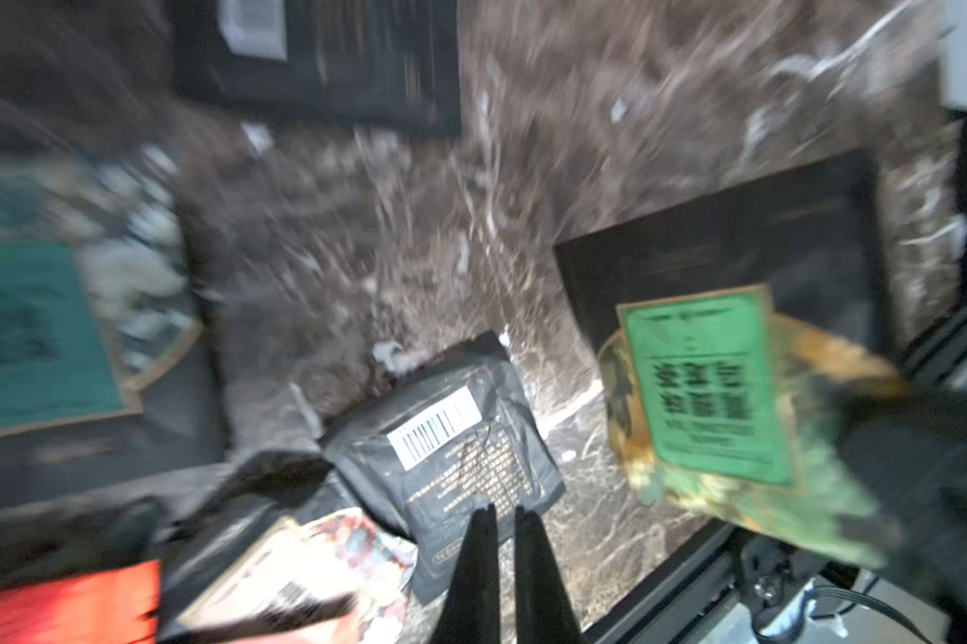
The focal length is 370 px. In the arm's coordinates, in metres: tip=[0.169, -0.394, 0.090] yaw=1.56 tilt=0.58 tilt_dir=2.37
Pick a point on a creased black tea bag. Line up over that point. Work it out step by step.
Creased black tea bag: at (450, 450)
Where the gripper would land: (451, 435)
Offset right in the image ≈ -0.001 m
Offset up in the image ≈ -0.006 m
Image right, in the arm's axes = (cos(yaw), sin(yaw)) = (cos(1.56), sin(1.56)) = (0.011, 1.000)
Image up, in the arm's axes = (-sin(yaw), cos(yaw)) = (-1.000, 0.011)
Move = offset right × image right + offset up × image up = -0.001 × (0.011, 1.000) + (-0.006) × (-1.000, 0.011) = (0.006, -0.001) m
New position = tip + move = (0.169, -0.394) + (0.006, -0.001) = (0.175, -0.395) m
Distance to move = √(0.006² + (-0.001)²) = 0.006 m
Lined up before the move (within 0.02 m)? 0.006 < 0.02, so yes
